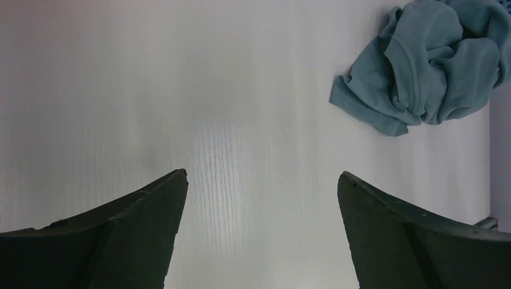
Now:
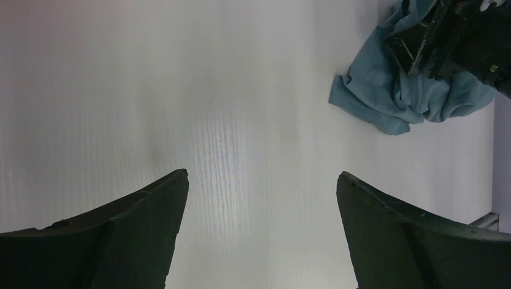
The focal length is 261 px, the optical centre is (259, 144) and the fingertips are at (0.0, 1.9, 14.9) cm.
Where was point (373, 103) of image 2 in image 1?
[373, 103]
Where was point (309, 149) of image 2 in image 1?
[310, 147]
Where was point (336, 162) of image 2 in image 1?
[337, 162]
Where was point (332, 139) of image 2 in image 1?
[333, 138]
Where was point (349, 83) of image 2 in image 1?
[349, 82]
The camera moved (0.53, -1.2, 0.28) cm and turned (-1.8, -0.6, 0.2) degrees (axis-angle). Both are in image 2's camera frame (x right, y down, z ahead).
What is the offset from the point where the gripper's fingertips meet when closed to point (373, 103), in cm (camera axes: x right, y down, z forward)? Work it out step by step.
Match in image 1: (373, 103)
Lens distortion: small
Corrected for the turn = (373, 103) rotated by (1.8, 0.6, -0.2) degrees = (377, 94)
Shift in y = 94 - 103 = -9 px, too small to triangulate
Estimated depth: about 35.5 cm
Right of the camera = (x - centre x) * depth / focal length = (373 - 259) * 35.5 / 261 = 15.5 cm
Down from the camera = (y - centre y) * depth / focal length = (103 - 144) * 35.5 / 261 = -5.6 cm
Offset = (right, down, depth) - fingertips = (15.5, -5.6, 35.5) - (0.0, 1.9, 14.9) = (15.5, -7.5, 20.6) cm
Is that point where the fingertips would close? no
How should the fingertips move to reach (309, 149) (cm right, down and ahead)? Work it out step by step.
Match in image 1: (310, 147)
Lens distortion: small
Corrected for the turn = (310, 147) rotated by (1.8, 0.6, -0.2) degrees = (313, 139)
Shift in y = 139 - 149 = -10 px
Pixels from centre = 139 - 144 = -5 px
Depth = (focal length * move down - pixels from centre * move ahead) / shift = (261 * (-1.2) - (-5) * 0.28) / (-10) = (-313.2 - (-1.4)) / (-10) = -311.8 / (-10) = 31.2 cm
Right of the camera = (x - centre x) * depth / focal length = (309 - 259) * 31.2 / 261 = 6.0 cm
Down from the camera = (y - centre y) * depth / focal length = (149 - 144) * 31.2 / 261 = 0.6 cm
Offset = (right, down, depth) - fingertips = (6.0, 0.6, 31.2) - (0.0, 1.9, 14.9) = (6.0, -1.3, 16.3) cm
Is that point where the fingertips would close? no
